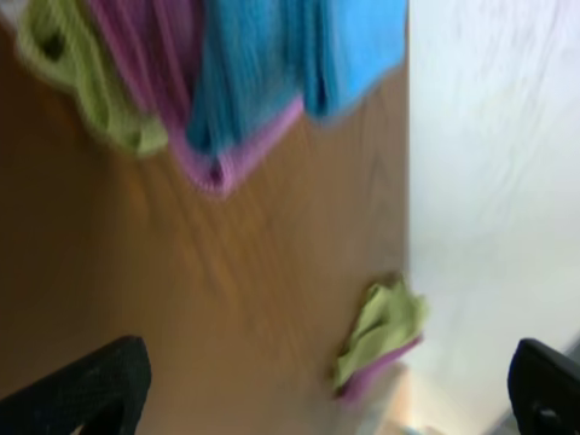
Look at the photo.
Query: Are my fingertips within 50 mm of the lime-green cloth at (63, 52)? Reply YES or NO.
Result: NO
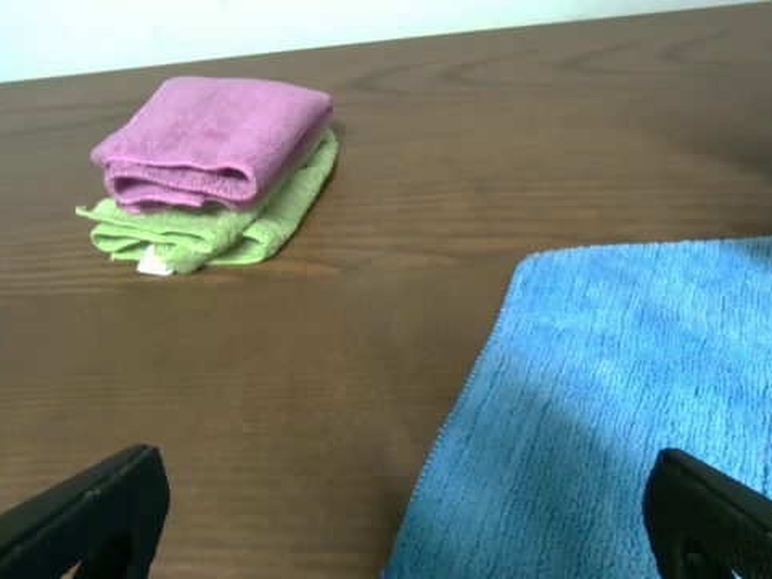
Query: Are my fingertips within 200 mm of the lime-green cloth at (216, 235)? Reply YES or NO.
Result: NO
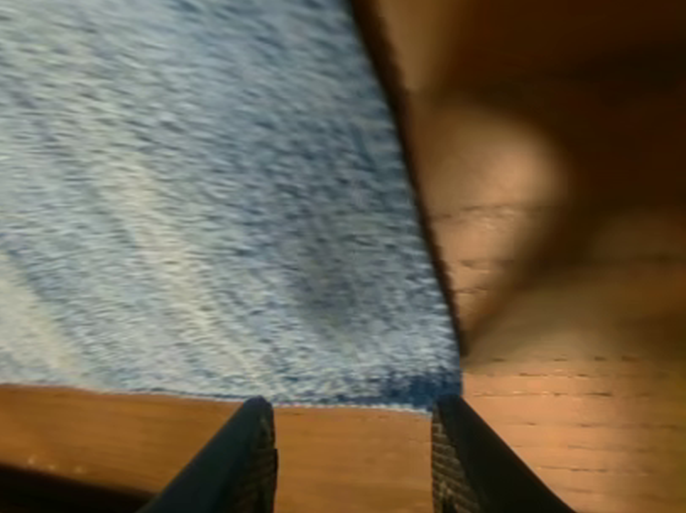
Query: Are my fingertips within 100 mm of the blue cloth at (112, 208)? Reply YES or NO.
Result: YES
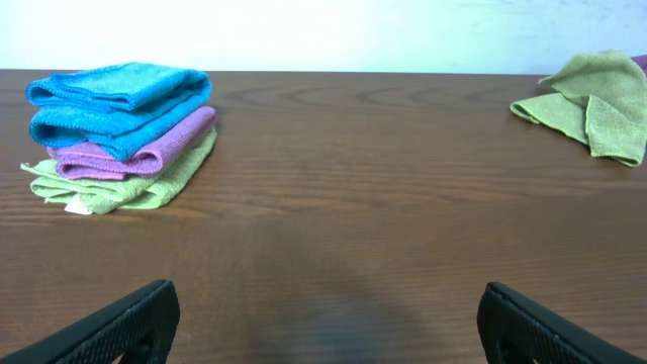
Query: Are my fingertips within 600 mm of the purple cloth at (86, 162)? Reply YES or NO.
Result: YES
